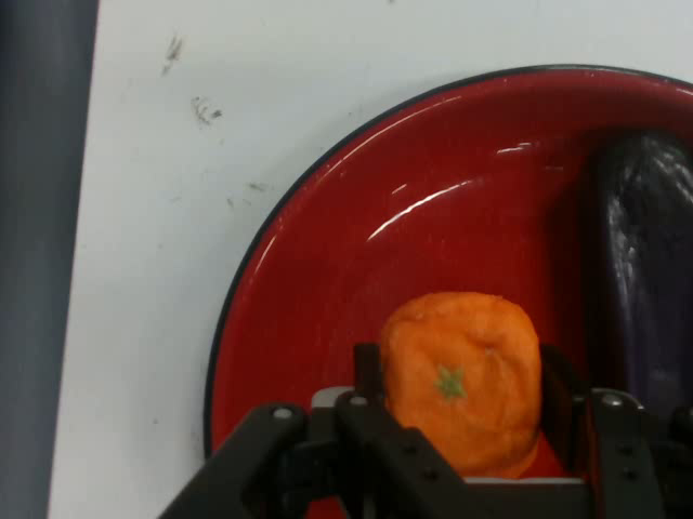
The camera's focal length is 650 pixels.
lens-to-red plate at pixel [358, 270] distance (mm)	269
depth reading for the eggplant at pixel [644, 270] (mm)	226
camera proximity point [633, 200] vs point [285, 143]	point [633, 200]
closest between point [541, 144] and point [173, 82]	point [541, 144]
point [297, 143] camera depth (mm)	290
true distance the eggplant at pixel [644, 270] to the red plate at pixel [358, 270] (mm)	106
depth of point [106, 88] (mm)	312
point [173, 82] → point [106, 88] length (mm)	33
